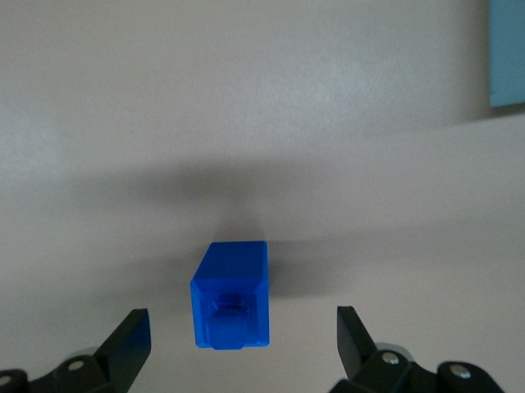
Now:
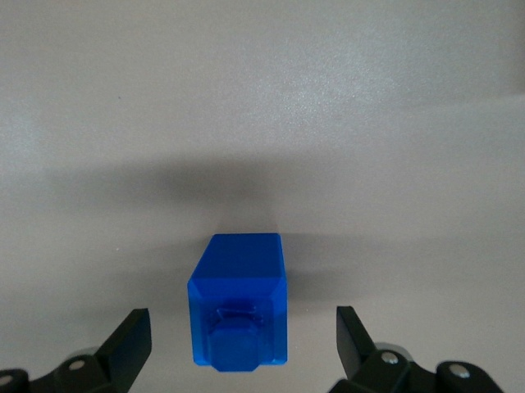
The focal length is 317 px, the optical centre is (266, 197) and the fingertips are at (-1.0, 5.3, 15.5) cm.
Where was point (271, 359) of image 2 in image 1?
[256, 340]
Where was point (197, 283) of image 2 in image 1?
[197, 283]
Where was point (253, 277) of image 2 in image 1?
[241, 278]
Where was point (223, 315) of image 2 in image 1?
[218, 307]
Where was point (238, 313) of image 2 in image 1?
[229, 306]
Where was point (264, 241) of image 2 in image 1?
[253, 247]
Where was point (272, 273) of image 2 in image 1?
[257, 274]
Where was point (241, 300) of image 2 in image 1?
[232, 295]
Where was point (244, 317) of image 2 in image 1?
[234, 308]
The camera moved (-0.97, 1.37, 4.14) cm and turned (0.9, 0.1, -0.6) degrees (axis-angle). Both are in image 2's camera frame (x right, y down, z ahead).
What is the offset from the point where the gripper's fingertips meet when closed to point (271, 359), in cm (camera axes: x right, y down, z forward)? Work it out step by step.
Match in image 1: (256, 340)
Lens distortion: small
With the camera's turn undone = (256, 340) rotated by (-0.9, -0.1, 0.6) degrees = (254, 346)
Shift in x = 254 - 271 = -17 px
Pixels from centre = 254 - 266 = -12 px
Depth = (focal length * move right - pixels from centre * move ahead) / shift = (317 * (-0.97) - (-12) * 4.14) / (-17) = (-307.49 - (-49.68)) / (-17) = -257.81 / (-17) = 15.2 cm
Right of the camera = (x - centre x) * depth / focal length = (271 - 266) * 15.2 / 317 = 0.2 cm
Down from the camera = (y - centre y) * depth / focal length = (359 - 197) * 15.2 / 317 = 7.8 cm
From the fingertips = (right, down, depth) - fingertips = (0.2, 7.8, 15.2) - (-1.0, 5.3, 15.5) = (1.2, 2.5, -0.3) cm
Would closing now pinch that exact spot? no
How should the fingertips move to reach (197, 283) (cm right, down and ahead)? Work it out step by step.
Match in image 1: (197, 283)
Lens distortion: small
With the camera's turn undone = (197, 283) rotated by (-0.9, -0.1, 0.6) degrees = (195, 288)
Shift in y = 288 - 283 = 5 px, too small to triangulate
Estimated depth ~ 14.7 cm
Right of the camera = (x - centre x) * depth / focal length = (197 - 266) * 14.7 / 317 = -3.2 cm
Down from the camera = (y - centre y) * depth / focal length = (283 - 197) * 14.7 / 317 = 4.0 cm
From the fingertips = (right, down, depth) - fingertips = (-3.2, 4.0, 14.7) - (-1.0, 5.3, 15.5) = (-2.2, -1.3, -0.8) cm
Would closing now pinch that exact spot? maybe
